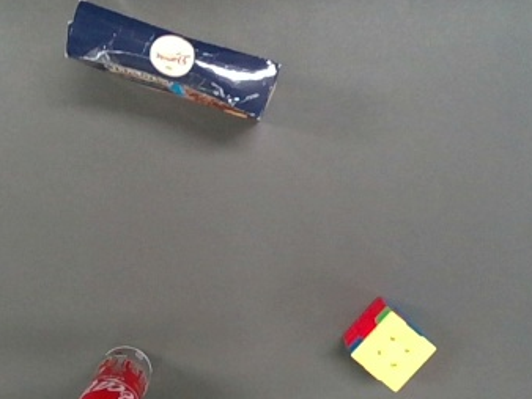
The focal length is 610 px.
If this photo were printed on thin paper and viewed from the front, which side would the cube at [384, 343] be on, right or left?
right
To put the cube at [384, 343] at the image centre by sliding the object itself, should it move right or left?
left
